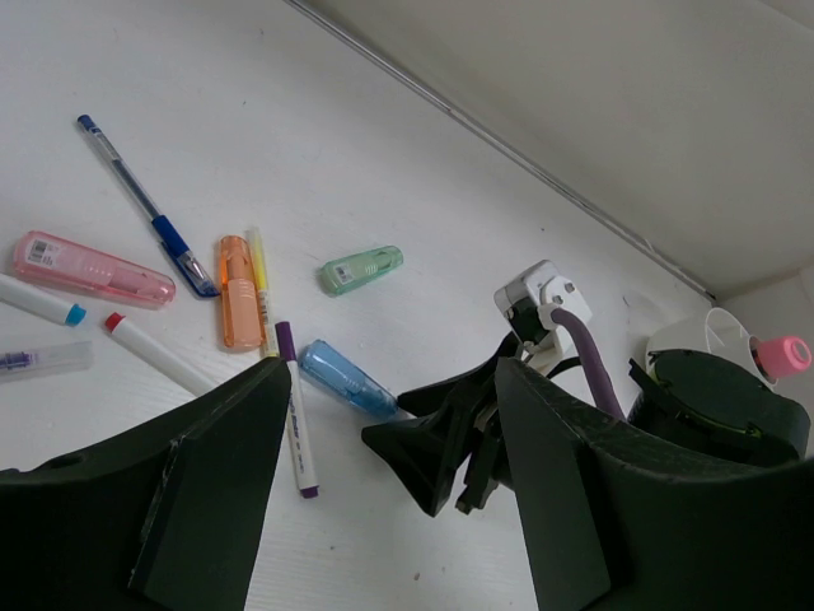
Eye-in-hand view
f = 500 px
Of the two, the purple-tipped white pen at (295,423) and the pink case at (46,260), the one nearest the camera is the pink case.
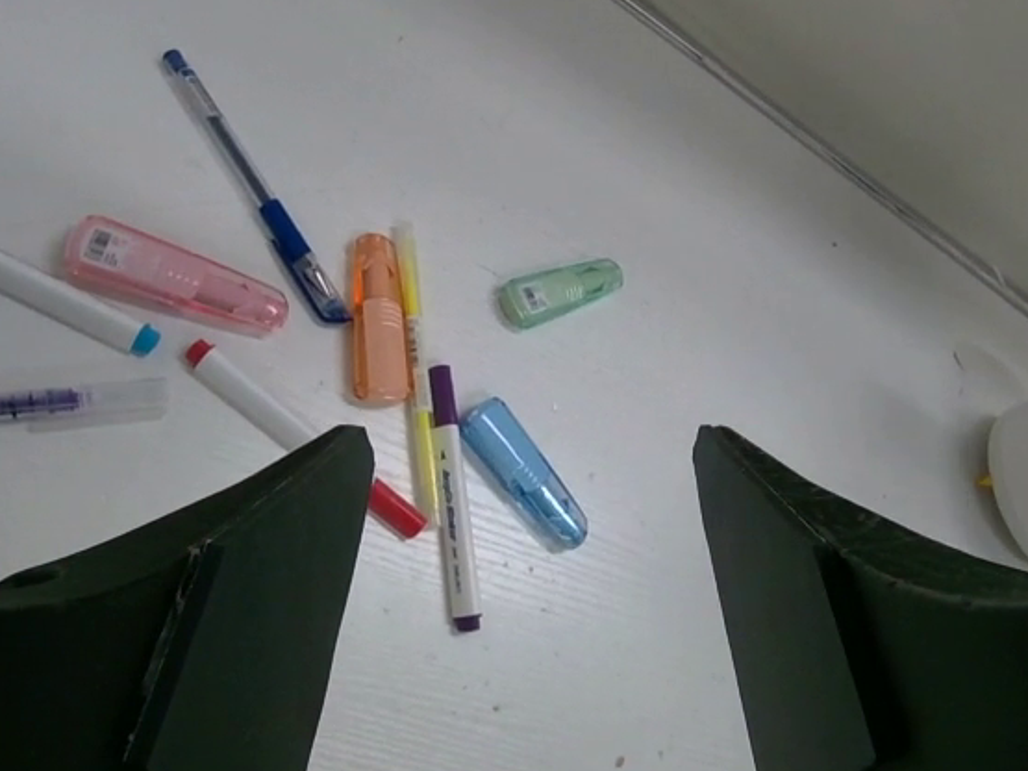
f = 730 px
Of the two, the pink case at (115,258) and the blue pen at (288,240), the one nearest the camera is the pink case.
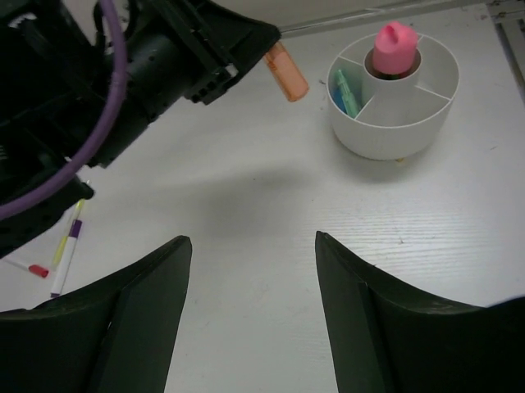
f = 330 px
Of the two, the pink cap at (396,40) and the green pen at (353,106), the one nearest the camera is the pink cap.
